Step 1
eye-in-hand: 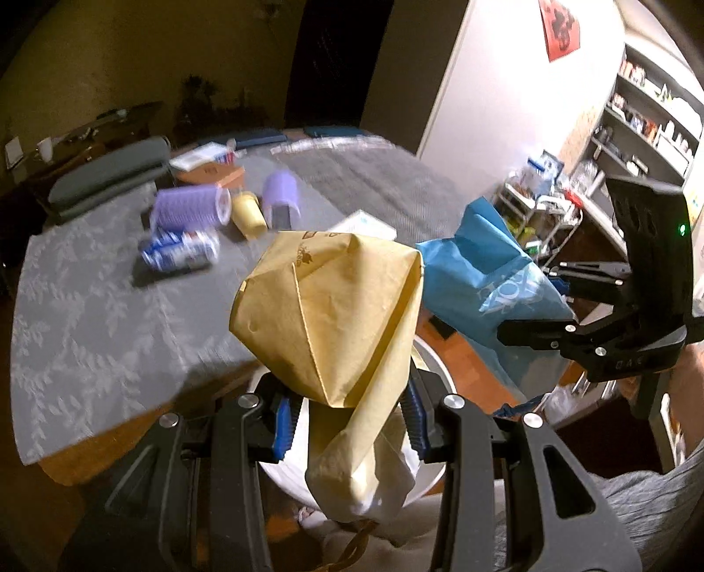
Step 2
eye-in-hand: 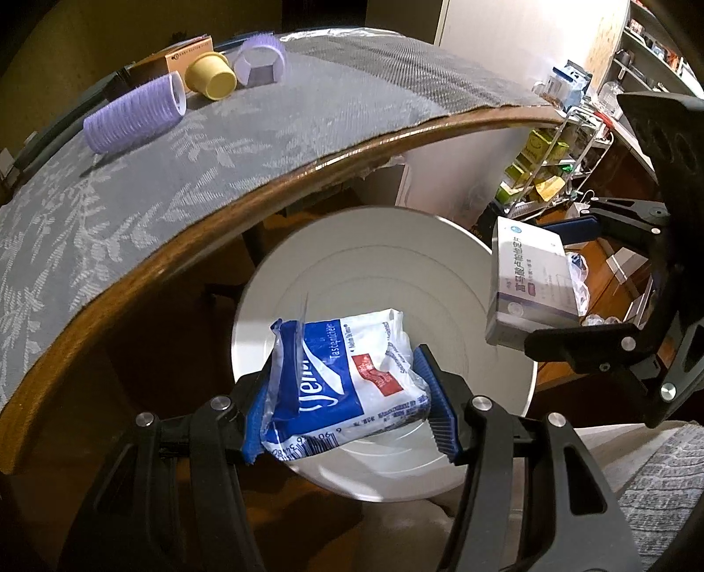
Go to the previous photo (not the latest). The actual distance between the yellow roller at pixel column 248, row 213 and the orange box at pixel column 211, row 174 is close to 0.069 m.
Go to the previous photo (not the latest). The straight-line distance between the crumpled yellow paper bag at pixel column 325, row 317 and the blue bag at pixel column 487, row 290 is 0.112 m.
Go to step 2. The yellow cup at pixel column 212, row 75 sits 0.122 m from the camera.
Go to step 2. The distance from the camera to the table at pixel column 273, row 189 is 0.100 m.
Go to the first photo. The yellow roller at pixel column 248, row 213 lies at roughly 0.245 m from the camera.
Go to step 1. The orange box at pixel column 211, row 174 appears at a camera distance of 0.245 m.
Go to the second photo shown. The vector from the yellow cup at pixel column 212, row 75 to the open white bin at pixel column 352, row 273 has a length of 0.253 m.
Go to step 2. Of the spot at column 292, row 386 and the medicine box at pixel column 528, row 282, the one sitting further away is the medicine box at pixel column 528, row 282.
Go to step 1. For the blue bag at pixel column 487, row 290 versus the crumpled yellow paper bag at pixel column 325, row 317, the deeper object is the blue bag.
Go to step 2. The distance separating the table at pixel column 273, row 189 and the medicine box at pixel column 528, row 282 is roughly 0.128 m.
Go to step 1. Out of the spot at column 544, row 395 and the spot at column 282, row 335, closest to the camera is the spot at column 282, row 335.
